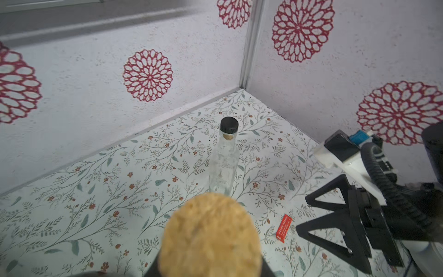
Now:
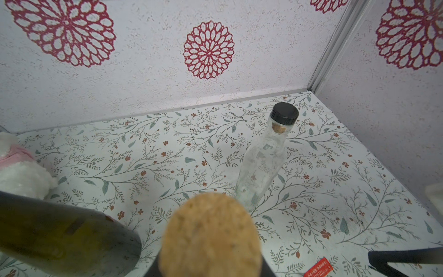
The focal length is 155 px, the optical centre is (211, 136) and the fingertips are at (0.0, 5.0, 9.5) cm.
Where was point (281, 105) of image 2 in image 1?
[225, 120]
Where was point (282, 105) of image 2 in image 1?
[226, 120]
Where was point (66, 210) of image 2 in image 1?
out of view
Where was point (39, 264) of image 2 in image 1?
out of view
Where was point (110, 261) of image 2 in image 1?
out of view
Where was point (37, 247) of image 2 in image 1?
out of view
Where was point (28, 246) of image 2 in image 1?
out of view
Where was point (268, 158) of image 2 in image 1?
[227, 156]
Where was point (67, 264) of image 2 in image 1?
out of view
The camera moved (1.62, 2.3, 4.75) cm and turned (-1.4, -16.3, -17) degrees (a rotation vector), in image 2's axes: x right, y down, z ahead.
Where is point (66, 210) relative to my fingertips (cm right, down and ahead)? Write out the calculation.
Same point in image 1: out of view, so can't triangulate
Depth by eye ≈ 17.7 cm
Right of the camera ≈ -16.6 cm
Down from the camera ≈ 8.0 cm
Offset = (right, down, depth) - fingertips = (-16.6, 8.0, 17.7) - (0.0, 5.0, 9.5) = (-16.6, 3.0, 8.2) cm
Between the fingers? no
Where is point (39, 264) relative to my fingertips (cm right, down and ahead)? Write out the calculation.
Same point in image 1: out of view, so can't triangulate
Depth by eye ≈ 16.0 cm
Right of the camera ≈ -17.8 cm
Down from the camera ≈ 12.5 cm
Offset = (right, down, depth) - fingertips = (-17.8, 12.5, 16.0) - (0.0, 5.0, 9.5) = (-17.8, 7.5, 6.5) cm
Between the fingers? no
